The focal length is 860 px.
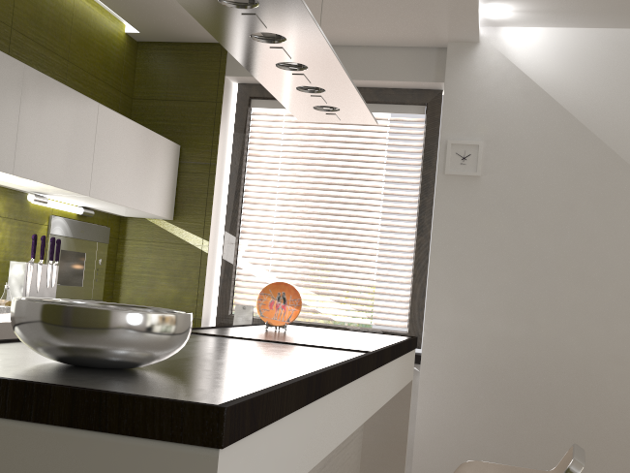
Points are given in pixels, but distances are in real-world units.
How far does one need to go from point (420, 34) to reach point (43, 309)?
3475mm

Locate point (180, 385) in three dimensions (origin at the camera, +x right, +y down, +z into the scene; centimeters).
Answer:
(-21, 23, 131)

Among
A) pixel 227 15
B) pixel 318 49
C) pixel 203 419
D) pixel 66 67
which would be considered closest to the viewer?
pixel 203 419

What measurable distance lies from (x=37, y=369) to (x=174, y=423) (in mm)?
342

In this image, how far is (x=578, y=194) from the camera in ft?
14.4

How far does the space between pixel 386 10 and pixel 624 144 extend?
4.49 feet

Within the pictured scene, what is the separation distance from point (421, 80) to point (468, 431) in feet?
6.14

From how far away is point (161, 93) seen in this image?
499cm

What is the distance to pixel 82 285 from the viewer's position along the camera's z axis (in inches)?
179

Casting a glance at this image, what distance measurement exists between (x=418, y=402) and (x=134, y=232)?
1886 mm

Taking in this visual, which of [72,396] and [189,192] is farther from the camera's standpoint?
[189,192]

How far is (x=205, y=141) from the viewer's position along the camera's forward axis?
4.91 m

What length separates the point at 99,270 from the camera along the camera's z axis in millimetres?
4717

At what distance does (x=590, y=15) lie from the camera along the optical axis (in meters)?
4.24

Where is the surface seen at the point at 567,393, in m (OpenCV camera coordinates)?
(1.25, 0.78, 4.31)

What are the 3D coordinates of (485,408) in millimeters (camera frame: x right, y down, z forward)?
(862, 872, 4379)

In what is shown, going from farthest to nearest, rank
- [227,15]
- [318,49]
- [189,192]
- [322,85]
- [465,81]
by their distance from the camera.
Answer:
[189,192] > [465,81] > [322,85] > [318,49] > [227,15]

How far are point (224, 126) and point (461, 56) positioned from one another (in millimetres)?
1392

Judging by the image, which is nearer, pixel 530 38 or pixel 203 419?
pixel 203 419

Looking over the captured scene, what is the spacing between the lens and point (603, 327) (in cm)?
430

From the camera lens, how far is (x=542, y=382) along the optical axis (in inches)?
171

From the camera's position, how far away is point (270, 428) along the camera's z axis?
1348 millimetres

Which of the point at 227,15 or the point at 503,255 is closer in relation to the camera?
the point at 227,15
